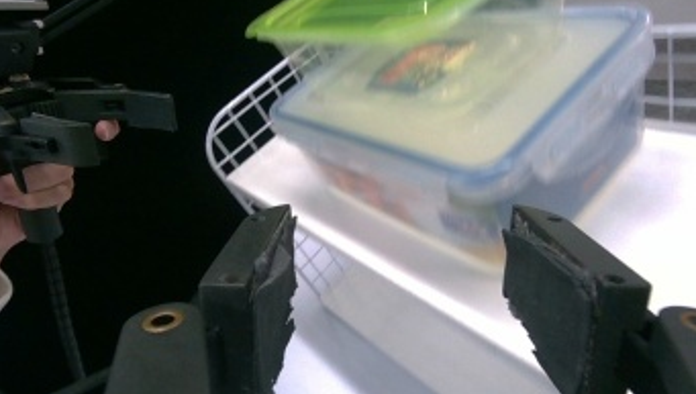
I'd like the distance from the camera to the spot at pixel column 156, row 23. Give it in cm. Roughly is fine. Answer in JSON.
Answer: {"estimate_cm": 108}
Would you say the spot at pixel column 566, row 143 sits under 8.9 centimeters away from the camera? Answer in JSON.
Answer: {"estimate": false}
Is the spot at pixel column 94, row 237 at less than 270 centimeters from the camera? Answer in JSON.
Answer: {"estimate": true}
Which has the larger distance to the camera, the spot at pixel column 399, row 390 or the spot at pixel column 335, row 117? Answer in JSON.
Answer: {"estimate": "spot at pixel column 399, row 390"}
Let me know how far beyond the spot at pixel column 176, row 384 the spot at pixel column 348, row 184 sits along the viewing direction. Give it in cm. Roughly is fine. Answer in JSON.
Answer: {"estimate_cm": 23}
